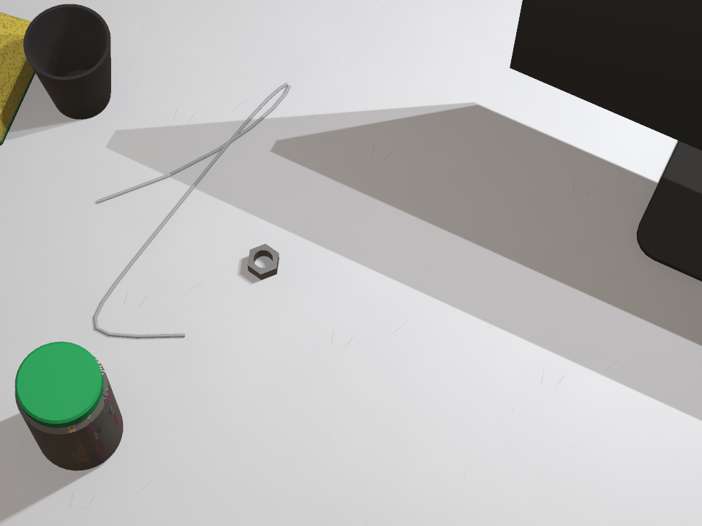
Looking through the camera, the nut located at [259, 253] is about 1.52 m away.
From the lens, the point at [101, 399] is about 1.36 m away.
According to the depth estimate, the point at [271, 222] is 1.54 m from the camera.
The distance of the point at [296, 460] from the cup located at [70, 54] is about 0.43 m.
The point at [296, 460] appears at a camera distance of 1.46 m.
